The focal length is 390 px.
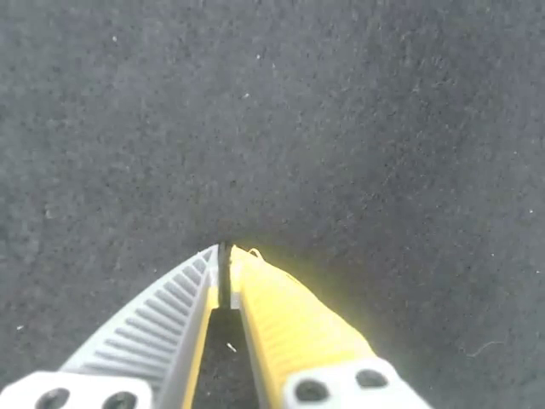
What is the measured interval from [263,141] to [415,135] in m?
0.064

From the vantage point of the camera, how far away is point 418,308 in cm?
16.5

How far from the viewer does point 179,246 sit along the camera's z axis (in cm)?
13.3

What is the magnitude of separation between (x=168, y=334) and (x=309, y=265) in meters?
0.074

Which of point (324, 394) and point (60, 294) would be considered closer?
point (324, 394)

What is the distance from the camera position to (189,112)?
0.424 feet

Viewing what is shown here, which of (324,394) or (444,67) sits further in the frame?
(444,67)

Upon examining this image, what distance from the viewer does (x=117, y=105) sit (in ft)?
0.394

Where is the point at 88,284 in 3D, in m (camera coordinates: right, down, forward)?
(-0.055, 0.026, 0.122)

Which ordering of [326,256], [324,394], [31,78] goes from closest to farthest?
[324,394], [31,78], [326,256]

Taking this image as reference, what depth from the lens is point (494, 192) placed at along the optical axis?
0.548 ft

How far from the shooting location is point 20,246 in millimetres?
114

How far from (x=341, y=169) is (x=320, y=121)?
2.0cm

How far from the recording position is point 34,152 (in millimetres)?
113

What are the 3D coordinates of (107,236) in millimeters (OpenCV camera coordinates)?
(-49, 12, 123)

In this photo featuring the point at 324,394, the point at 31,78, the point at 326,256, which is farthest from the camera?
the point at 326,256

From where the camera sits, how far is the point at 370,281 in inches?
6.24

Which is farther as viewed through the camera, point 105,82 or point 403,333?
point 403,333

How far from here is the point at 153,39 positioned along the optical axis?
122 millimetres

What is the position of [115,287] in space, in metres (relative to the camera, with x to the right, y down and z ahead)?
(-0.047, 0.028, 0.125)

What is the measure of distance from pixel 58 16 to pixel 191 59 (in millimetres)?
39
